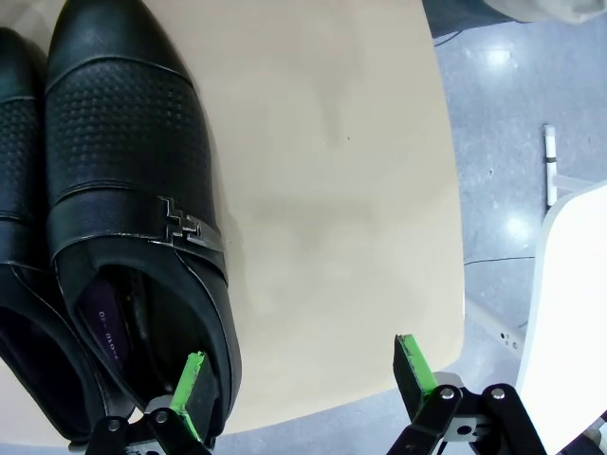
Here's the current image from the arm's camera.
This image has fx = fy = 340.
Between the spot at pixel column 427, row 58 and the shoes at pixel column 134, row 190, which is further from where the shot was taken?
The spot at pixel column 427, row 58 is further.
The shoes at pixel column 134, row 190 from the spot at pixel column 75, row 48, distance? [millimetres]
It comes to 93 mm.
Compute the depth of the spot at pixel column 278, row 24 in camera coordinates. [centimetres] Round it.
19 cm or so.
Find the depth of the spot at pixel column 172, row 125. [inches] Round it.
Close to 6 in.
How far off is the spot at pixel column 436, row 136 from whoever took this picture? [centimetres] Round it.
Depth: 23 cm.
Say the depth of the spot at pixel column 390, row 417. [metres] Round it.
Depth: 1.54 m.
